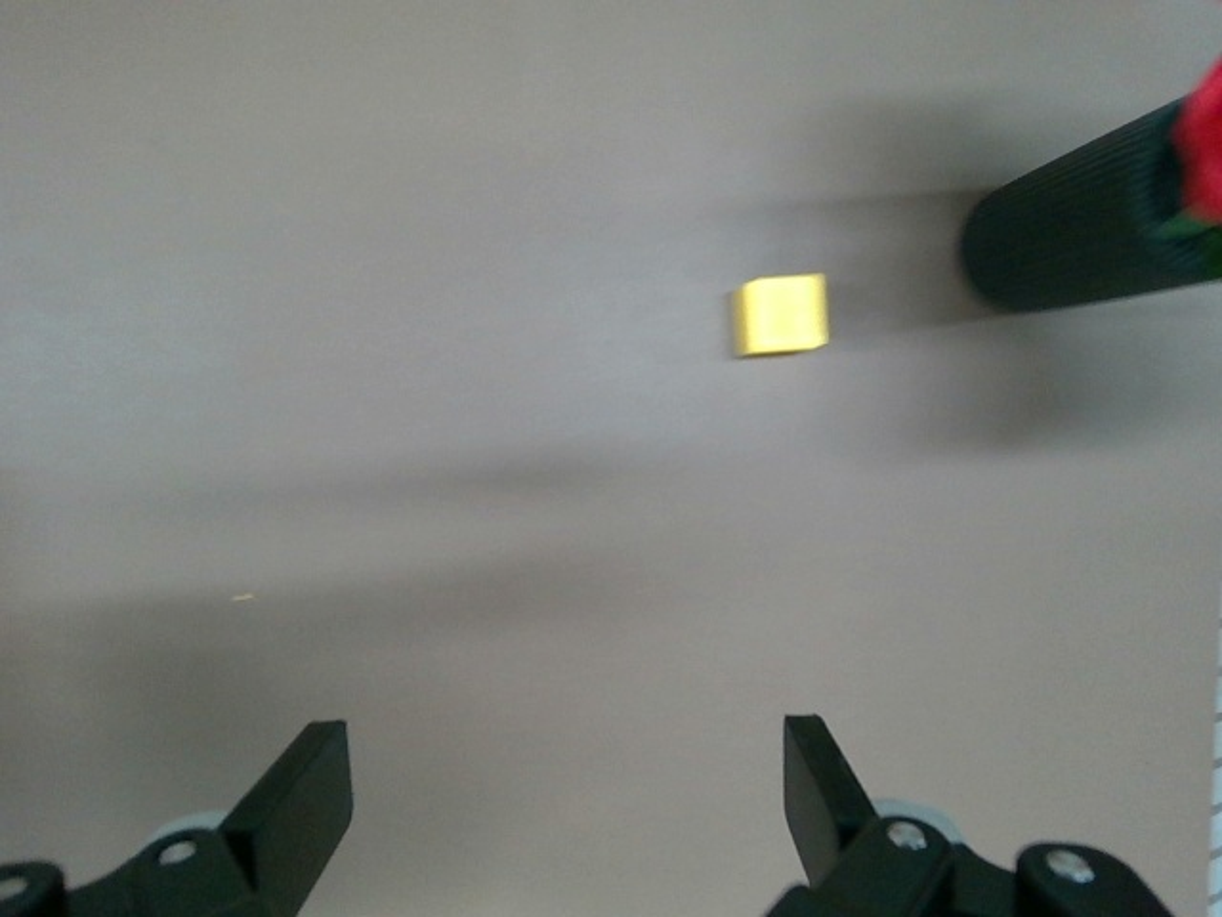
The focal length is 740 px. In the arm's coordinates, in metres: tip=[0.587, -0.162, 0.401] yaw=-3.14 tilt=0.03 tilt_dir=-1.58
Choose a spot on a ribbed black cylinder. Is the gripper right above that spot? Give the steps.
Ribbed black cylinder: at (1062, 237)
Going straight down, the gripper lands at: (596, 494)
Error right in the picture ~ 0.283 m
Error up in the picture ~ 0.168 m
Picture right, in the arm's axes = (cos(yaw), sin(yaw)) = (cos(-3.14), sin(-3.14)) = (-1.000, -0.002)
Picture up, in the arm's axes = (-sin(yaw), cos(yaw)) = (0.002, -1.000)
Move = error right * picture right + error up * picture up = 0.283 * (-1.000, -0.002) + 0.168 * (0.002, -1.000) = (-0.283, -0.169) m
New position = tip + move = (0.587, -0.162) + (-0.283, -0.169) = (0.304, -0.331) m
Distance to move = sqrt((-0.283)**2 + (-0.169)**2) = 0.330 m
Lined up (within 0.02 m)? 0.330 >= 0.02, so no
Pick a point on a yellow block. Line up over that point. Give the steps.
Yellow block: at (778, 310)
Going straight down, the gripper lands at: (596, 494)
Error right in the picture ~ 0.127 m
Error up in the picture ~ 0.134 m
Picture right, in the arm's axes = (cos(yaw), sin(yaw)) = (cos(-3.14), sin(-3.14)) = (-1.000, -0.002)
Picture up, in the arm's axes = (-sin(yaw), cos(yaw)) = (0.002, -1.000)
Move = error right * picture right + error up * picture up = 0.127 * (-1.000, -0.002) + 0.134 * (0.002, -1.000) = (-0.127, -0.134) m
New position = tip + move = (0.587, -0.162) + (-0.127, -0.134) = (0.460, -0.296) m
Distance to move = sqrt((-0.127)**2 + (-0.134)**2) = 0.185 m
Lined up already (within 0.02 m)? 0.185 >= 0.02, so no
